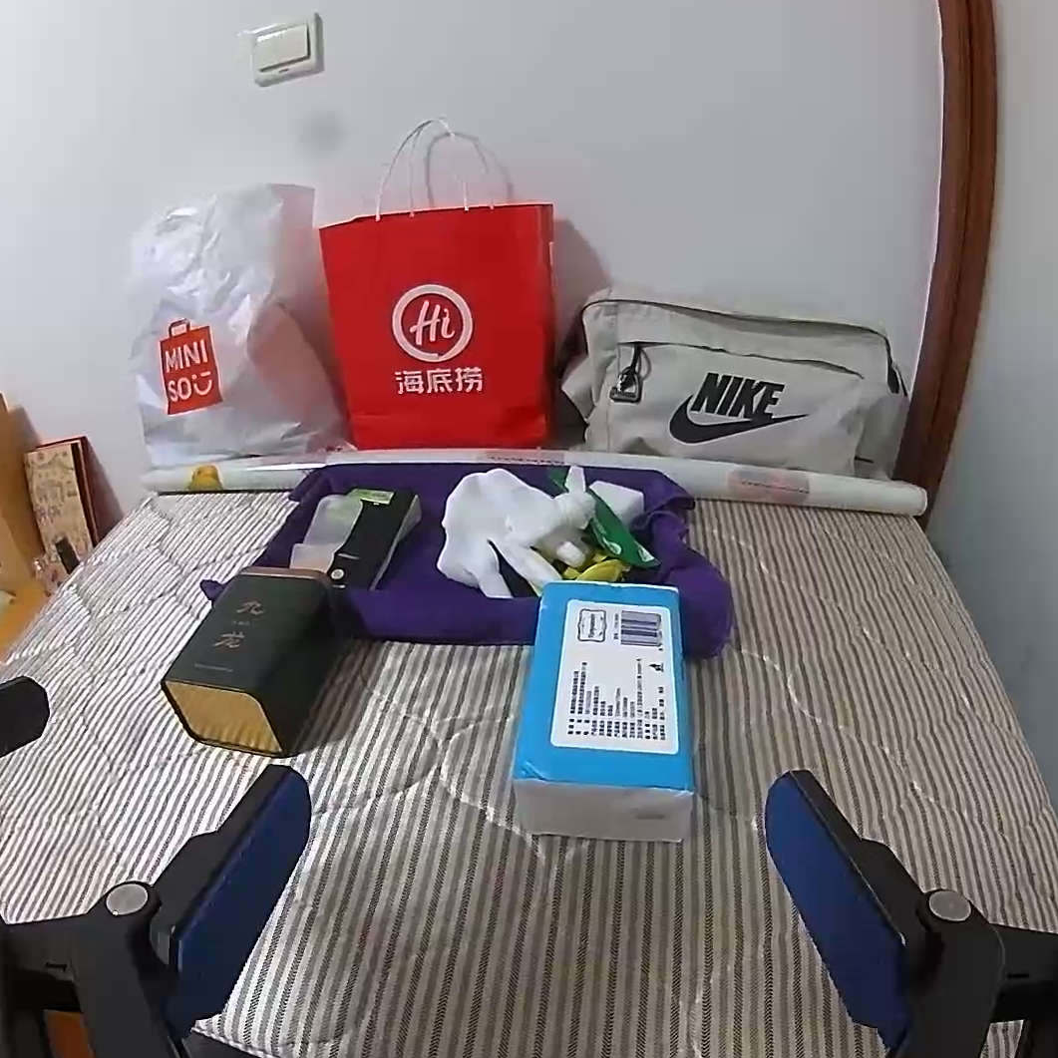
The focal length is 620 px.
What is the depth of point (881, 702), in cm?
38.8
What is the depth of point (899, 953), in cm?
6.2
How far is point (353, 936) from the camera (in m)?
0.275
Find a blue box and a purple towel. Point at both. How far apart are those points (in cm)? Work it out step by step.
Blue box: pixel (606, 735), depth ~ 30.3 cm
Purple towel: pixel (418, 604), depth ~ 42.3 cm
Difference across the image ~ 13.5 cm
Depth difference = 42.3 - 30.3 = 12.0 cm
Total distance = sqrt(difference across the image**2 + depth difference**2) = sqrt(13.5**2 + 12.0**2) = 18.1 cm
